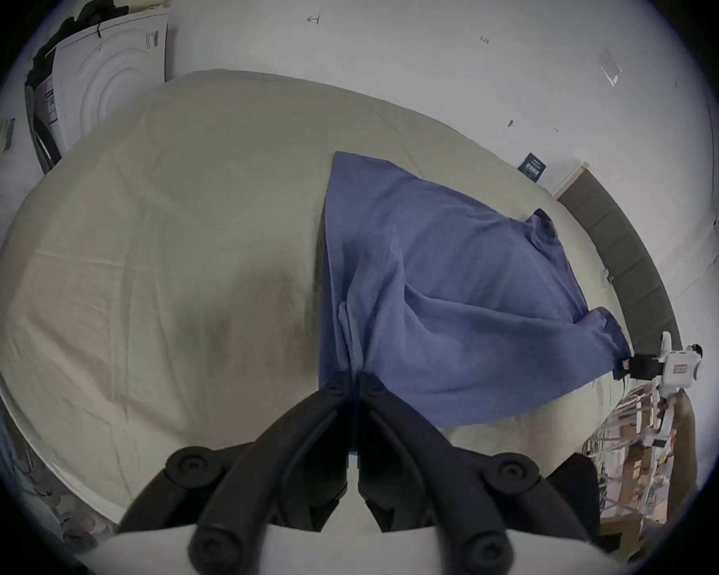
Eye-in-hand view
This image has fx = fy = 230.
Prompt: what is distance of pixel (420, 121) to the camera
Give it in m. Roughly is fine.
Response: Pixel (420, 121) lies at roughly 0.66m from the camera.

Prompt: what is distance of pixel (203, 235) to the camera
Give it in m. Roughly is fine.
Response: Pixel (203, 235) lies at roughly 0.19m from the camera.

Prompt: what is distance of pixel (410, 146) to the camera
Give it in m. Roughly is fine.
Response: Pixel (410, 146) lies at roughly 0.45m from the camera.

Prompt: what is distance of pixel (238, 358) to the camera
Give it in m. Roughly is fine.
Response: Pixel (238, 358) lies at roughly 0.15m from the camera.

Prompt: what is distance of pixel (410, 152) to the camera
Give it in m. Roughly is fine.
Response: Pixel (410, 152) lies at roughly 0.43m from the camera.

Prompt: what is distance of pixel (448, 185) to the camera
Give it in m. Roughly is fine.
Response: Pixel (448, 185) lies at roughly 0.40m from the camera.

